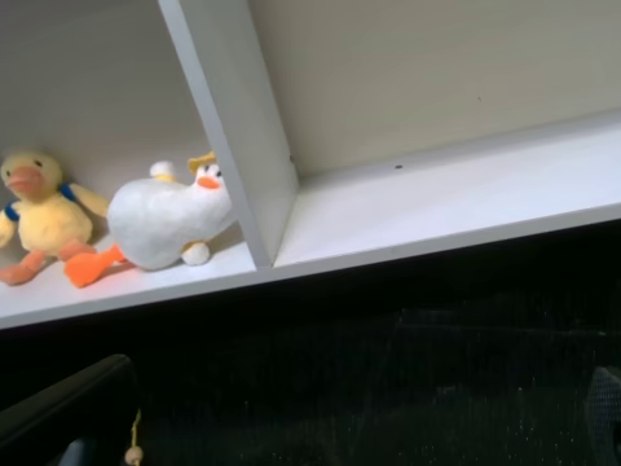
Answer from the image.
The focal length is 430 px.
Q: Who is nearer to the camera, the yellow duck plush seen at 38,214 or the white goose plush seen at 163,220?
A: It looks like the white goose plush is nearer.
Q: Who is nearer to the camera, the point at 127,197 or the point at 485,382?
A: It looks like the point at 485,382 is nearer.
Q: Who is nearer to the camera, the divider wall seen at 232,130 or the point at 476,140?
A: It looks like the divider wall seen at 232,130 is nearer.
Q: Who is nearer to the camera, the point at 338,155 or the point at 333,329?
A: It looks like the point at 333,329 is nearer.
